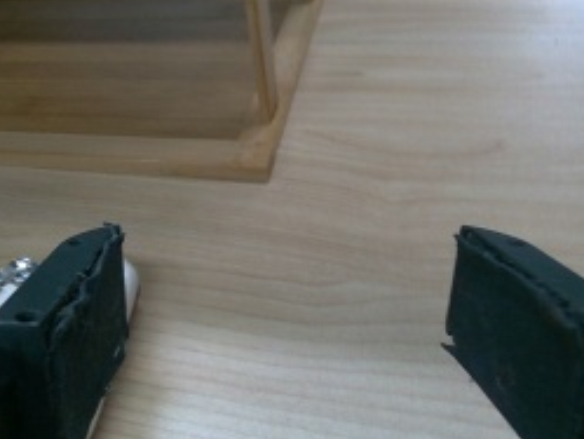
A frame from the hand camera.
I need to know: is pixel (392, 73) over 9 in from the camera?
Yep.
Given pixel (202, 320) and pixel (324, 43), return the one farther from the camera.
Of pixel (202, 320) and pixel (324, 43), the more remote from the camera is pixel (324, 43).
What's the distance from my viewpoint to pixel (395, 306)?
From where the picture was taken, pixel (395, 306) is about 7.9 in away.
Which of pixel (336, 59) and pixel (43, 299) is at the front, depth-wise?
Between pixel (336, 59) and pixel (43, 299), the one closer to the camera is pixel (43, 299).
